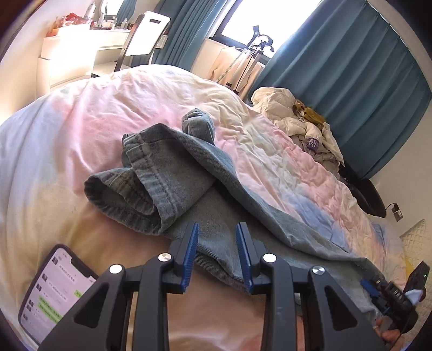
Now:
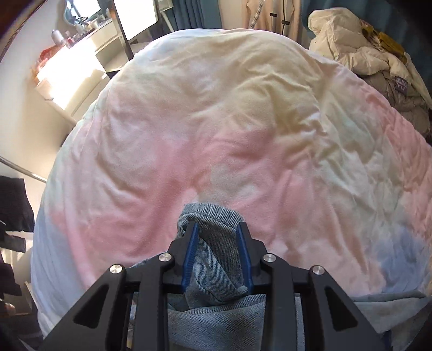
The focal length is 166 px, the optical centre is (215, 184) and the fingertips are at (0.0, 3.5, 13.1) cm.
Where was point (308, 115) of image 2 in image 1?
[236, 125]
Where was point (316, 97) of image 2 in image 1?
[242, 121]
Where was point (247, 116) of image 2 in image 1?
[208, 113]
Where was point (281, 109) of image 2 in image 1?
[223, 117]
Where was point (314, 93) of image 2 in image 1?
[241, 119]
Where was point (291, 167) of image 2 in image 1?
[225, 139]
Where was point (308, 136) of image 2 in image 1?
[235, 132]
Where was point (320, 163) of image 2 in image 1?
[241, 144]
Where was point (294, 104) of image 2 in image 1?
[230, 118]
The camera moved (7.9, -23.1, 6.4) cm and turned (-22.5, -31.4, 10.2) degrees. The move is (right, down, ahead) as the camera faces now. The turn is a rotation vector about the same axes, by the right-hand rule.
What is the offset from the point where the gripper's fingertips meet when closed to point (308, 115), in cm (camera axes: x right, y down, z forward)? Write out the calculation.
Match in image 1: (236, 125)
Lens distortion: large, but it has little effect on this depth
Without the rotation = (236, 125) rotated by (22.5, 31.4, -10.2) degrees = (348, -20)
Shift in y = -20 − 115 = -135 px
Pixels from centre = -20 − 184 = -204 px
Depth = (focal length × move down − pixels from centre × move ahead) / shift = (166 × (-23.1) − (-204) × 6.4) / (-135) = (-3834.6 − (-1305.6)) / (-135) = -2529 / (-135) = 18.7 cm
Right of the camera ≈ 12.7 cm
Down from the camera ≈ -9.4 cm
From the fingertips = (right, down, depth) − fingertips = (12.7, -9.4, 18.7) − (0.0, 3.5, 13.1) = (12.7, -12.9, 5.6) cm
If I closed now, would that point be between the fingertips? no
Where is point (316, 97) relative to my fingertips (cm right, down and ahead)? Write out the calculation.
Match in image 1: (242, 121)
Lens distortion: too large to triangulate
Depth ≈ 19.9 cm
Right of the camera ≈ 15.8 cm
Down from the camera ≈ -13.7 cm
From the fingertips = (right, down, depth) − fingertips = (15.8, -13.7, 19.9) − (0.0, 3.5, 13.1) = (15.8, -17.2, 6.8) cm
If I closed now, would that point be between the fingertips? no
